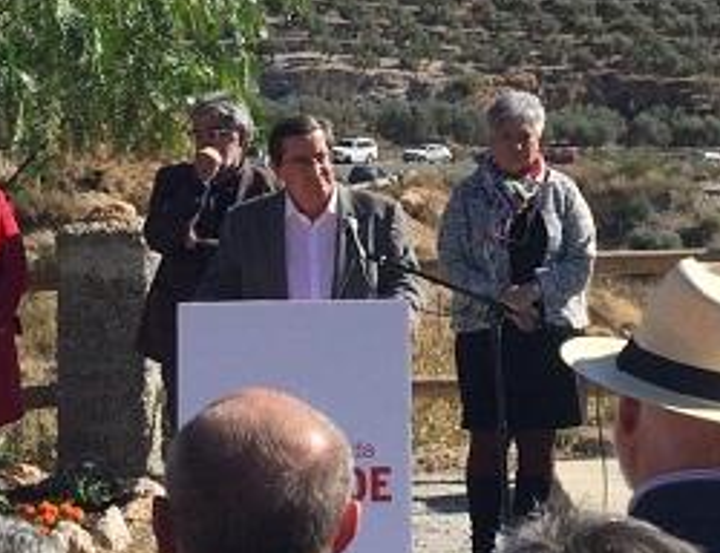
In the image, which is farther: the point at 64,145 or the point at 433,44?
the point at 433,44

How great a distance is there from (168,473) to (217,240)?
437 cm

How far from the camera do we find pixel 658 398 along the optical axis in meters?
2.97

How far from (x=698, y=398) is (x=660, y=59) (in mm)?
46480

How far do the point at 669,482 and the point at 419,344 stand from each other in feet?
27.3

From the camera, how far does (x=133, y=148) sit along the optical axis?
10.3 m

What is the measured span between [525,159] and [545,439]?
41.3 inches

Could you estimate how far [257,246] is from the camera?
6.19 metres

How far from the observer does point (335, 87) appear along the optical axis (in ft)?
156

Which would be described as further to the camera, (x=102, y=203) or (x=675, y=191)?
(x=675, y=191)

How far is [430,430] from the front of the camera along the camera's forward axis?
1001 centimetres

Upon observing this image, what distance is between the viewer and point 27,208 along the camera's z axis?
22.7 meters

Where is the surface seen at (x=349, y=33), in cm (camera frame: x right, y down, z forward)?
(-28, -679, 5190)

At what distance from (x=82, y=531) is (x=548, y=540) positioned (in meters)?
5.56

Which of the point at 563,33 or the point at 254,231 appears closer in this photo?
the point at 254,231

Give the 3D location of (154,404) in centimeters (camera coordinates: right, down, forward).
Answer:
(-93, 58, 836)

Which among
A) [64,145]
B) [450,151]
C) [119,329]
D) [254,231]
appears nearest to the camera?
[254,231]

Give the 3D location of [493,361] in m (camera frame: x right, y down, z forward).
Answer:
(0.49, 0.31, 6.79)

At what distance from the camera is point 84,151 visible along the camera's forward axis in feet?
34.5

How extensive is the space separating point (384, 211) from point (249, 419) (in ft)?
12.6

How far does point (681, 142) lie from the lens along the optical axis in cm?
4352

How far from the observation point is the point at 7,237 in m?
6.88

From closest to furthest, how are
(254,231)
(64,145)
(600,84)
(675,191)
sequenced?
1. (254,231)
2. (64,145)
3. (675,191)
4. (600,84)
